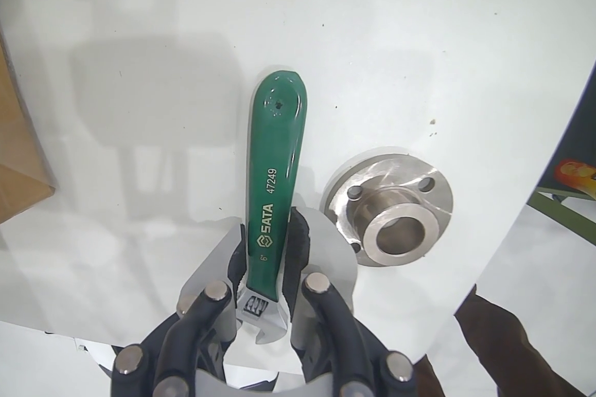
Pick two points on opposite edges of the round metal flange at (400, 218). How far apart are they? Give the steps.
Physical size ≈ 4.7 cm
Edge pixels: (361, 161), (424, 254)
Apparent size = √((424 - 361)² + (254 - 161)²) = 112 px
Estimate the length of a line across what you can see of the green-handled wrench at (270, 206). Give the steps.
Physical size ≈ 2.0 cm
Edge pixels: (247, 205), (290, 208)
Apparent size = √((290 - 247)² + (208 - 205)²) = 43 px
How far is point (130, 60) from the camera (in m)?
0.10
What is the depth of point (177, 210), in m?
0.13
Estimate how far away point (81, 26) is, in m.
0.09
